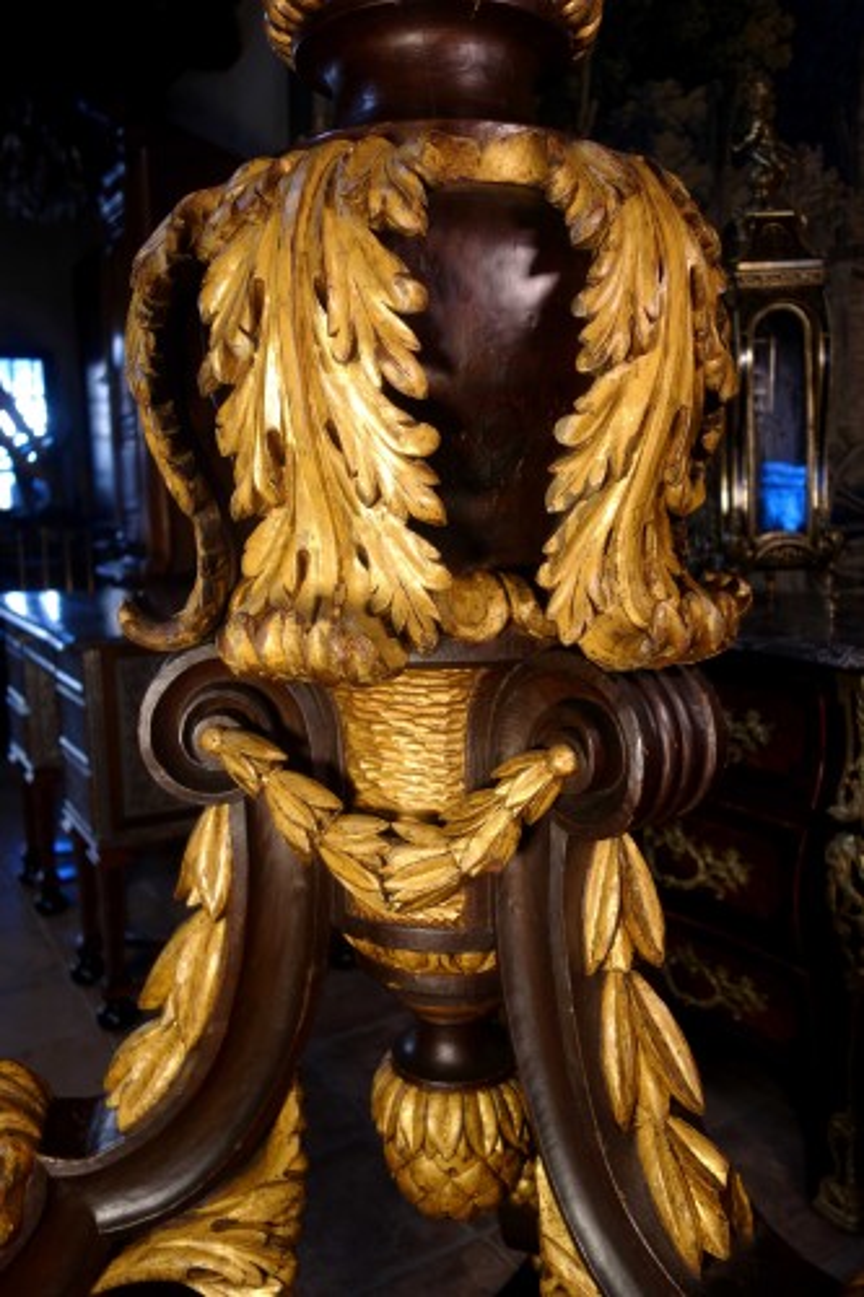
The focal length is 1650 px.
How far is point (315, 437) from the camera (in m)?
0.830
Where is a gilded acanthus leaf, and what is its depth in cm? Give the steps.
Position in the image: (636, 418)
Endpoints: (631, 667), (636, 159)
Span in the image = sqrt((636 - 631)^2 + (667 - 159)^2) = 508 px
Actual span: about 25.9 cm
Depth = focal length * actual span / span in the image = 1650 * 25.9 / 508 = 84.1 cm
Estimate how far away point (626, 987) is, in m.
0.937
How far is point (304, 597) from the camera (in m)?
0.836
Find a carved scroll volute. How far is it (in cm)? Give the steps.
Position in the image: (613, 737)
Endpoints: (494, 701), (720, 769)
Span in the image = sqrt((720 - 494)^2 + (769 - 701)^2) = 236 px
Actual span: about 12.5 cm
Depth = focal length * actual span / span in the image = 1650 * 12.5 / 236 = 87.4 cm
